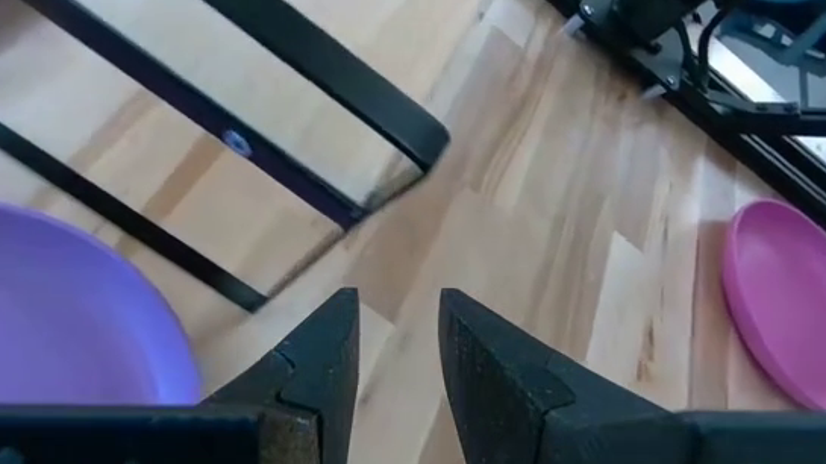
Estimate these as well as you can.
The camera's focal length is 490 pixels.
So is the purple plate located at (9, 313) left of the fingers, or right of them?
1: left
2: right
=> 1
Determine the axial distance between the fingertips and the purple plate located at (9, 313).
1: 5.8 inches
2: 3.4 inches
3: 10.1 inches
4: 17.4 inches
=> 2
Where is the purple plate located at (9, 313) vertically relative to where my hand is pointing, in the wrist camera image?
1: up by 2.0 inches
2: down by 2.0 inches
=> 2
